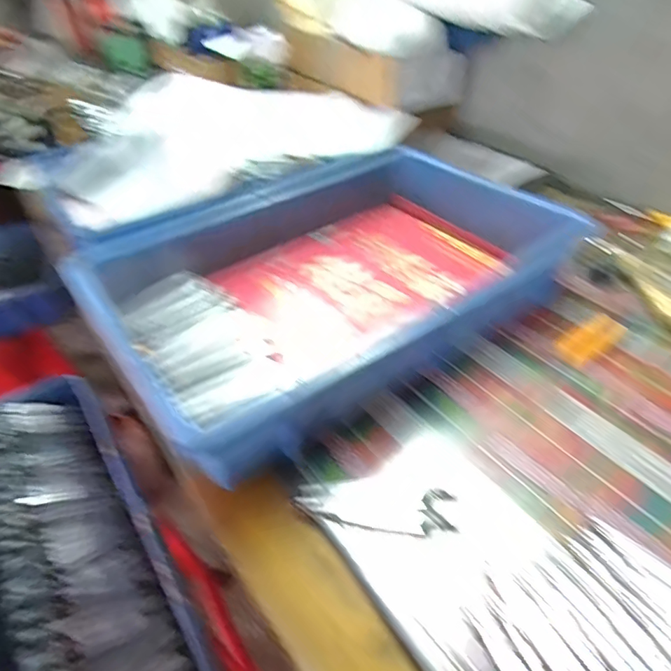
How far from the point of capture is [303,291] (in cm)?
53.7

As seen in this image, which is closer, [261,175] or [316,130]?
[261,175]

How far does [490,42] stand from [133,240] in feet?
1.70

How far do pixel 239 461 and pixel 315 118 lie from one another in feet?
2.75

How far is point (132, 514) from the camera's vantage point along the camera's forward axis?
18.23 inches

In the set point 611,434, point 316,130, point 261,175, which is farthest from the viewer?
point 316,130

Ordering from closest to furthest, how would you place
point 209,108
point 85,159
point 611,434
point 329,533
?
point 329,533
point 611,434
point 85,159
point 209,108

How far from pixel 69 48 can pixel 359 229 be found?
1810 millimetres

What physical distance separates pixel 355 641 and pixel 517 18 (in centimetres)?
65.2

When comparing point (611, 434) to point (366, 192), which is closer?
point (611, 434)

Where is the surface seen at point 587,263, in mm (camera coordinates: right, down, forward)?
(271, -78, 534)

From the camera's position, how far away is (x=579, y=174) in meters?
0.71

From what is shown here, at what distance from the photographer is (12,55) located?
1460 millimetres

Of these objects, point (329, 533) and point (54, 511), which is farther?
point (54, 511)

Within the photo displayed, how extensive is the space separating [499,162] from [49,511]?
2.274ft

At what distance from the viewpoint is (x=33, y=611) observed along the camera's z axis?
399 millimetres

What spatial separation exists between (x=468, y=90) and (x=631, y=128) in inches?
8.68

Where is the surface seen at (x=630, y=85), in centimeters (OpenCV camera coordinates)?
(36.9, -31.2, 62.0)

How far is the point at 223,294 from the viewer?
0.53m

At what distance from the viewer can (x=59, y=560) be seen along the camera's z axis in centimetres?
44.0

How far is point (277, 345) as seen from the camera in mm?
462

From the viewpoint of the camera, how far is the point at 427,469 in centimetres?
36.2

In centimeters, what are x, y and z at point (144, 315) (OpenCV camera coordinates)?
(-19.4, -2.0, 50.5)
